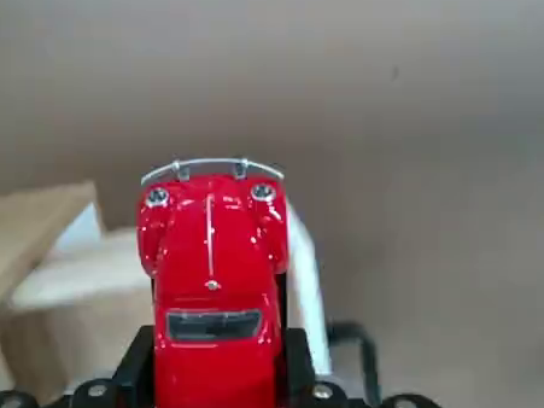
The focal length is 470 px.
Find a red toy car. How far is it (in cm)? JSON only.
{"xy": [214, 228], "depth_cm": 12.7}
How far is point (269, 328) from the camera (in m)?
0.123
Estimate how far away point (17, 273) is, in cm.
24.0
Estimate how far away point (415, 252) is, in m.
0.420
